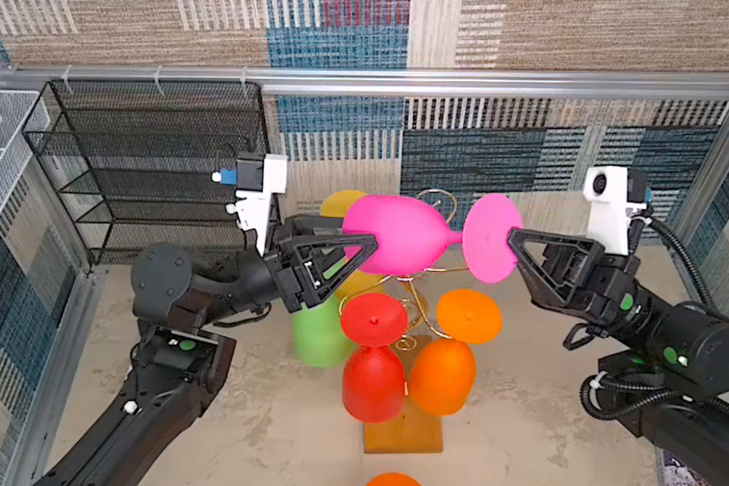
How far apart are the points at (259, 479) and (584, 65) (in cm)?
82.1
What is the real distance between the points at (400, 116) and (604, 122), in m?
0.355
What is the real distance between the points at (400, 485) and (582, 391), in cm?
25.4
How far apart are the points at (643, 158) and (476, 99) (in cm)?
34.6
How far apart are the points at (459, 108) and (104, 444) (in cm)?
79.8
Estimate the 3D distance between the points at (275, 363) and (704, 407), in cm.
68.2
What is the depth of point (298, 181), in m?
1.154
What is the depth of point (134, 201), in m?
1.166
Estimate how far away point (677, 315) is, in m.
0.550
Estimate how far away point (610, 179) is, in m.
0.558
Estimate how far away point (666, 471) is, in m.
0.918
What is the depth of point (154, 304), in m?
0.530
